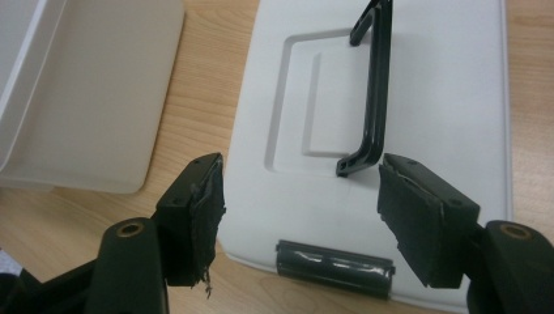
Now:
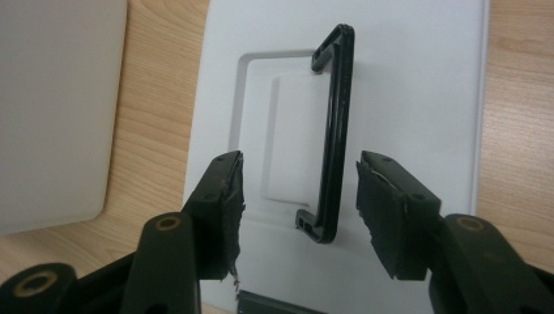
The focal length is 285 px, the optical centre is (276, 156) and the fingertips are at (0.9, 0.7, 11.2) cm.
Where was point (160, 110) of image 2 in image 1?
[206, 96]
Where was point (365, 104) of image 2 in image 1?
[401, 65]
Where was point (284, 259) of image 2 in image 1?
[324, 207]
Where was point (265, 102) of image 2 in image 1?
[307, 74]
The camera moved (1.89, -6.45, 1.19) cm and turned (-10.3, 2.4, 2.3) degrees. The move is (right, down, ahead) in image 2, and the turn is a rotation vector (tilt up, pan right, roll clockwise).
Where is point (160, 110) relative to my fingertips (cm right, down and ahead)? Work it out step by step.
In image 1: (206, 96)
Lens distortion: small
With the camera's turn undone = (206, 96) rotated by (10.3, -2.4, -2.3) degrees = (185, 42)
Parallax in y = 42 - 110 = -68 px
Pixels from centre = 42 - 156 = -114 px
Depth = (focal length × move down - pixels from centre × move ahead) / parallax = (285 × (-6.45) - (-114) × 1.19) / (-68) = (-1838.25 - (-135.66)) / (-68) = -1702.59 / (-68) = 25.0 cm
Right of the camera = (x - centre x) × depth / focal length = (160 - 276) × 25.0 / 285 = -10.2 cm
Down from the camera = (y - centre y) × depth / focal length = (110 - 156) × 25.0 / 285 = -4.0 cm
Offset = (right, down, depth) - fingertips = (-10.2, -4.0, 25.0) - (0.9, 0.7, 11.2) = (-11.1, -4.7, 13.8) cm
If I closed now, would that point be between the fingertips? no
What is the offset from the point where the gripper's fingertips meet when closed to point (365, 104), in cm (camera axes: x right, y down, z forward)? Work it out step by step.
In image 1: (401, 65)
Lens distortion: small
With the camera's turn undone = (401, 65) rotated by (10.3, -2.4, -2.3) degrees = (391, 1)
Parallax in y = 1 - 104 = -103 px
Pixels from centre = 1 - 156 = -155 px
Depth = (focal length × move down - pixels from centre × move ahead) / parallax = (285 × (-6.45) - (-155) × 1.19) / (-103) = (-1838.25 - (-184.45)) / (-103) = -1653.8 / (-103) = 16.1 cm
Right of the camera = (x - centre x) × depth / focal length = (365 - 276) × 16.1 / 285 = 5.0 cm
Down from the camera = (y - centre y) × depth / focal length = (104 - 156) × 16.1 / 285 = -2.9 cm
Offset = (right, down, depth) - fingertips = (5.0, -2.9, 16.1) - (0.9, 0.7, 11.2) = (4.1, -3.6, 4.9) cm
If I closed now, would that point be between the fingertips? no
